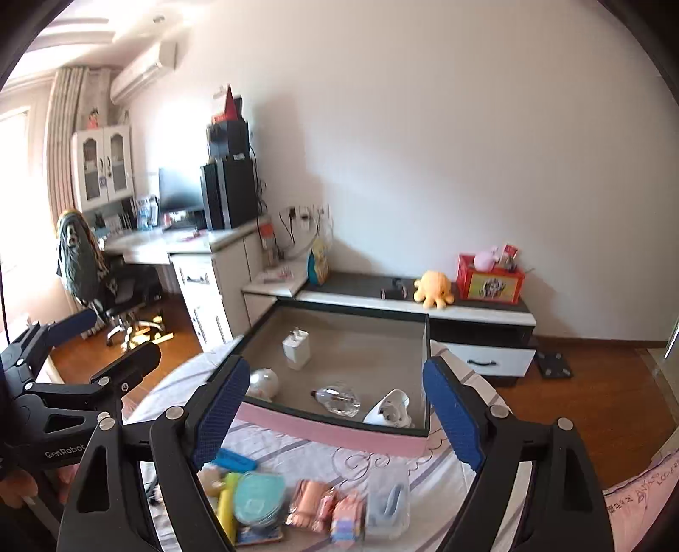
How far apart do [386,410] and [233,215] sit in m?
1.229

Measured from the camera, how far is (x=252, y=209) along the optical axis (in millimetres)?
1374

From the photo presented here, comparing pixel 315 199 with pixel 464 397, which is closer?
pixel 464 397

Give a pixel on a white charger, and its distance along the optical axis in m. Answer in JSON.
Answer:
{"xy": [296, 348], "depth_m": 0.375}

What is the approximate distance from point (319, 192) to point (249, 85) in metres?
0.855

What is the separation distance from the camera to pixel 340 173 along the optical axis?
1291 millimetres

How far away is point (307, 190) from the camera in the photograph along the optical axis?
138.0 centimetres

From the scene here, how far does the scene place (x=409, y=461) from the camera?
9.72 inches

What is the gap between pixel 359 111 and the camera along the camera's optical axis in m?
1.117

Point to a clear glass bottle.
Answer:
[340, 399]

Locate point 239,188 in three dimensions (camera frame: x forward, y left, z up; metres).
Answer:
(1.228, 0.498, 0.534)

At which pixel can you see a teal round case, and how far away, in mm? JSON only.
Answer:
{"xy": [259, 495], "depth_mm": 190}

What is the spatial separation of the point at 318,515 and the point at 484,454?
0.660 feet

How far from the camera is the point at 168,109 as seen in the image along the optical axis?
1.327m

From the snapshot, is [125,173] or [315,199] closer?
[315,199]

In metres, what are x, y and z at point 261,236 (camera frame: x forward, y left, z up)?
(1.419, 0.416, 0.308)

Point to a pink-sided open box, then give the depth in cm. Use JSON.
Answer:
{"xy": [331, 433], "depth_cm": 26.4}

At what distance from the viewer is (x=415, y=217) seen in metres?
1.287

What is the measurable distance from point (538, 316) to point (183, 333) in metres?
2.440

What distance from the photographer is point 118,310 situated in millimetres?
1323

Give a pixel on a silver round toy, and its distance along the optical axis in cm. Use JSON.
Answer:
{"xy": [264, 382], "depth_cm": 31.8}

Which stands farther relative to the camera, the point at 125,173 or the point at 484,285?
the point at 125,173
